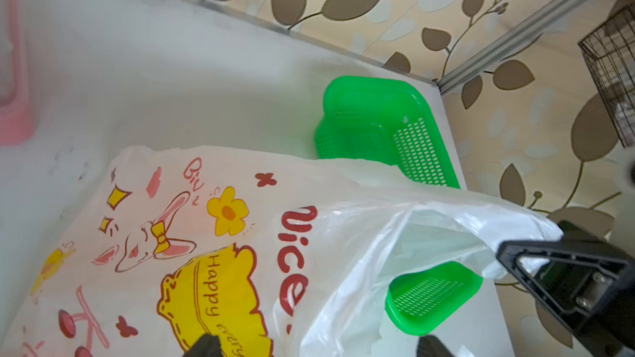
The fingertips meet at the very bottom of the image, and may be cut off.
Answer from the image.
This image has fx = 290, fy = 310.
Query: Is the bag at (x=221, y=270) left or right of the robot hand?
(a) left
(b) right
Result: a
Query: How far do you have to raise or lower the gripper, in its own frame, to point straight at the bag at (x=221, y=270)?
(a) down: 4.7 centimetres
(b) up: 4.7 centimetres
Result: a
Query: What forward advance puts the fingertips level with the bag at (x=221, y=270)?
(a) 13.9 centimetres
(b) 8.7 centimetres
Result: b
